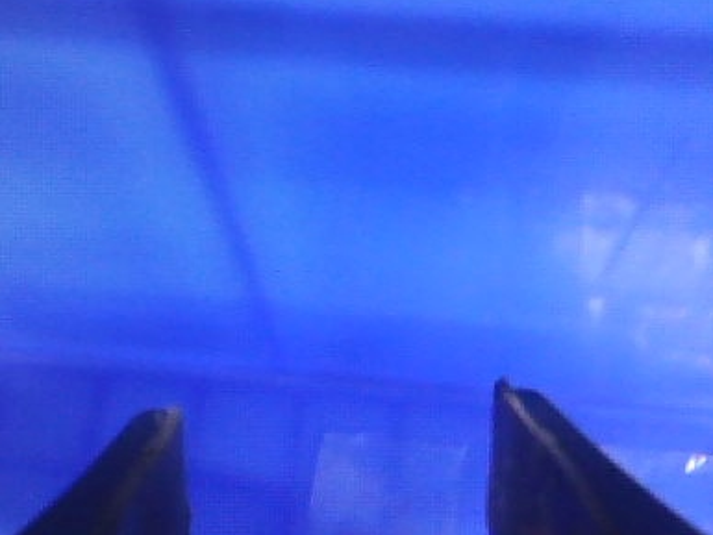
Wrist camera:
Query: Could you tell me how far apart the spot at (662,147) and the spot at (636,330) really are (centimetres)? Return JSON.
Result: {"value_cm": 5.5}
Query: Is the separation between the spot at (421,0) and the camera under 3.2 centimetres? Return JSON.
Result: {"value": false}
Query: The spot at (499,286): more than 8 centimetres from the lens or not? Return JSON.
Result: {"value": true}
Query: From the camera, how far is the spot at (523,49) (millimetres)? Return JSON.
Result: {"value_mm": 78}
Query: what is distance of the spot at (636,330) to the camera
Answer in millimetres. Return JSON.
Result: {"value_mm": 140}
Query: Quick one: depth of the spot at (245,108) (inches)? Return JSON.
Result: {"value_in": 3.6}
